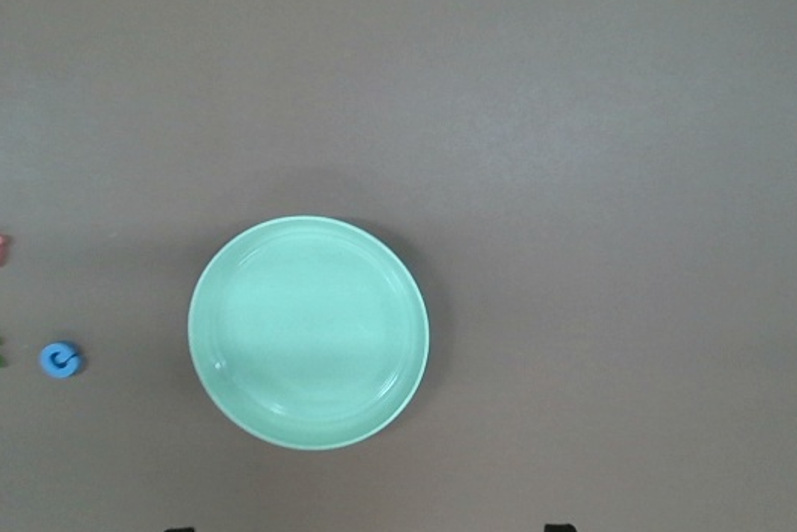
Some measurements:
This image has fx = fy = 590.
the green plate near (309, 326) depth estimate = 50 cm
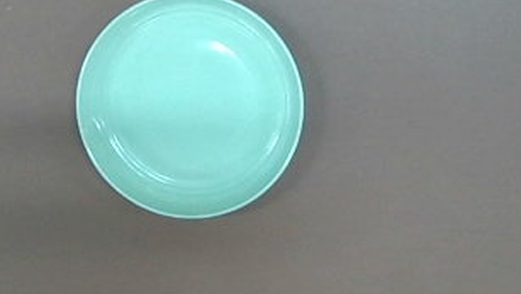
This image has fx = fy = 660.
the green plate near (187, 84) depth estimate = 59 cm
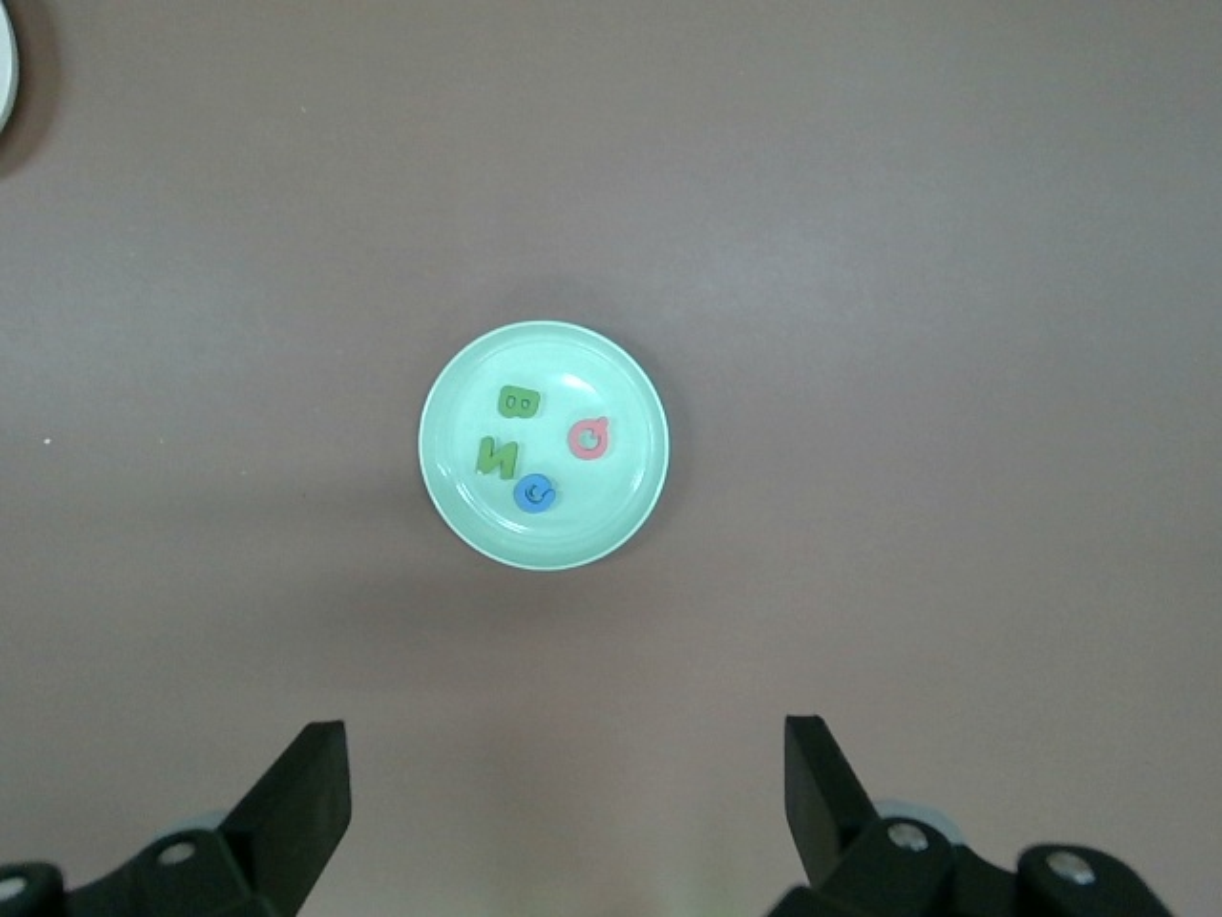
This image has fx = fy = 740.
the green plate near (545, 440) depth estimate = 60 cm
